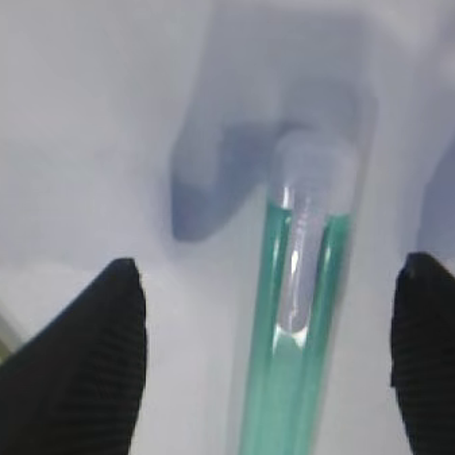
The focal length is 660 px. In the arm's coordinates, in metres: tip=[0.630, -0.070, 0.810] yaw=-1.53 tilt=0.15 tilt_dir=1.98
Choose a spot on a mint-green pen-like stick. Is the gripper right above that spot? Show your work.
Mint-green pen-like stick: at (289, 404)
Going straight down, the gripper lands at: (265, 264)
Offset right in the image ≈ 0.006 m
Offset up in the image ≈ -0.035 m
Image right, in the arm's axes = (cos(yaw), sin(yaw)) = (cos(-1.53), sin(-1.53)) = (0.041, -0.999)
Image up, in the arm's axes = (-sin(yaw), cos(yaw)) = (0.999, 0.041)
Move = offset right × image right + offset up × image up = 0.006 × (0.041, -0.999) + (-0.035) × (0.999, 0.041) = (-0.035, -0.007) m
Goal = tip + move = (0.630, -0.070) + (-0.035, -0.007) = (0.595, -0.077) m
Length of the move = √((-0.035)² + (-0.007)²) = 0.036 m
Lined up (within 0.02 m)? 0.036 ≥ 0.02, so no
